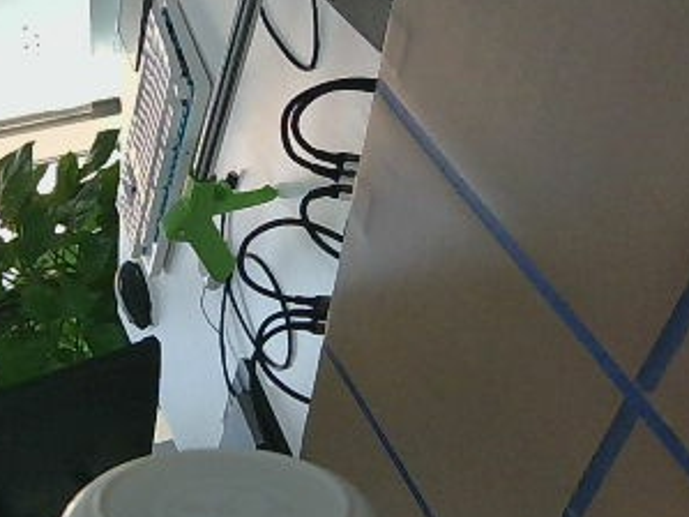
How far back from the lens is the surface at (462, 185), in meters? 0.577 m
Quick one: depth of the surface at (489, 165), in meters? 0.549 m
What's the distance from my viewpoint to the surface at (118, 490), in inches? 7.0 in
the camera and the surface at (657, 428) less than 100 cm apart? yes
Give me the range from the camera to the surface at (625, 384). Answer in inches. 19.7 in
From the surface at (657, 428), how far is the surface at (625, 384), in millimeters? 23 mm
